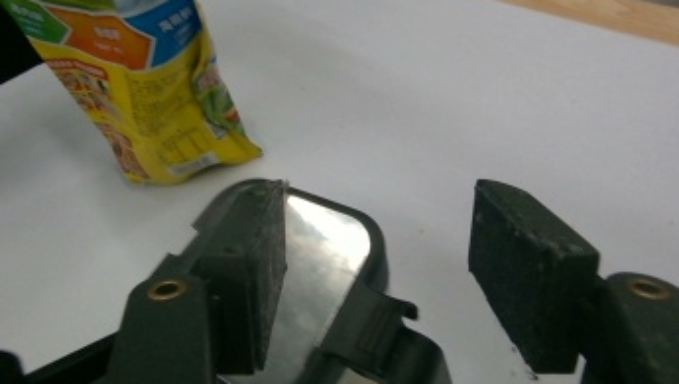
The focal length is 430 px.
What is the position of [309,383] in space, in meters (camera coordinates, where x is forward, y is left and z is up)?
(0.121, 0.008, -0.054)

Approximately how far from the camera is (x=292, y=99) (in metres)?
0.346

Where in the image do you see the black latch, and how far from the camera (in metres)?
(392,335), 0.126 metres

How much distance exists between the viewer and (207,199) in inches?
11.54

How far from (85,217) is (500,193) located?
304 mm

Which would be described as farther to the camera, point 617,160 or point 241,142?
point 241,142

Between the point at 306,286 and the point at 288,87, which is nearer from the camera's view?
the point at 306,286

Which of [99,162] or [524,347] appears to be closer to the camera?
[524,347]

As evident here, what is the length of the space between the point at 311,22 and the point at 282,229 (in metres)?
0.352

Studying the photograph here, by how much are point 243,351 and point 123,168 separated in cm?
26.6

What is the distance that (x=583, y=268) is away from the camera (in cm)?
7.0

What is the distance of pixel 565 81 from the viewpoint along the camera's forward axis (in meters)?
0.295

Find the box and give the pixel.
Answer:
(317, 282)

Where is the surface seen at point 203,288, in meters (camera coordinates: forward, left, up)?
(0.069, 0.022, -0.015)

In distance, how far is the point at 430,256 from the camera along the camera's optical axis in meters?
0.231

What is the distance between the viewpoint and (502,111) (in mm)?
289

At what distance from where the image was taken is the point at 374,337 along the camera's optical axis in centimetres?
12.5

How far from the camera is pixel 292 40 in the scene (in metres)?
0.403

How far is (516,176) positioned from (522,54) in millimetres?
124
